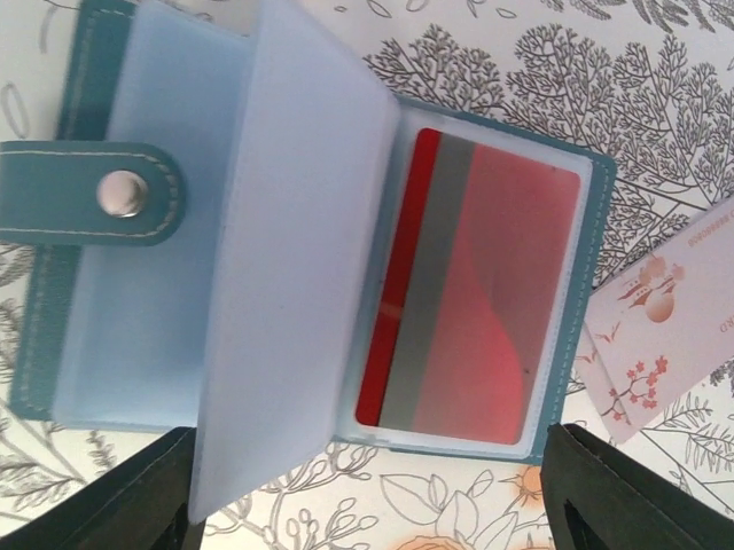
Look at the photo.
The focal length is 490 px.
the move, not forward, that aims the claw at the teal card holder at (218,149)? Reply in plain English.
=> You'd go 0.038 metres to the left and 0.050 metres up.
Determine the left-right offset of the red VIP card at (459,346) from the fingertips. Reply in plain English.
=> 0.023 metres to the right, approximately.
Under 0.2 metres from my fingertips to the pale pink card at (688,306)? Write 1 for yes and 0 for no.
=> 1
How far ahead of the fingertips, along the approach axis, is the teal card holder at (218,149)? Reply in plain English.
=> 0.041 metres or so.
